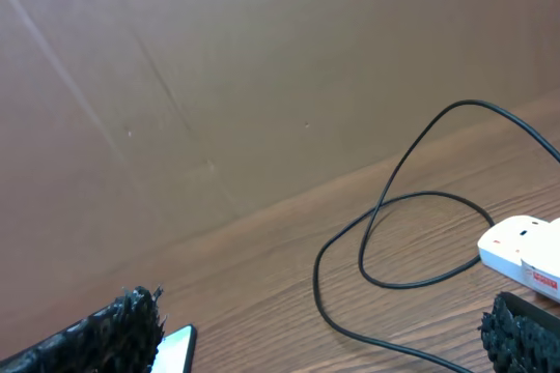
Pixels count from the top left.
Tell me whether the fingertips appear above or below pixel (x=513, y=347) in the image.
The fingertips appear above pixel (x=513, y=347) in the image.
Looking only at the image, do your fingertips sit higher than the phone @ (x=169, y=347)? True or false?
True.
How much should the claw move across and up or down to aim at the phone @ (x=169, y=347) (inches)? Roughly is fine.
To point right at the phone @ (x=169, y=347), I need to shift 7 inches to the left and 10 inches down.
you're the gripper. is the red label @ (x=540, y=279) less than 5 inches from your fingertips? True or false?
false
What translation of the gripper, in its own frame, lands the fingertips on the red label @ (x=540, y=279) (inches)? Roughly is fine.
Measured from the fingertips in the tool frame, the red label @ (x=540, y=279) lies 6 inches to the right, 4 inches down and 5 inches forward.
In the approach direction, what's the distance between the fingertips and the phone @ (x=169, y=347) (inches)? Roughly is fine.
Projected onto the approach axis, the distance from the fingertips to the phone @ (x=169, y=347) comes to 8 inches.
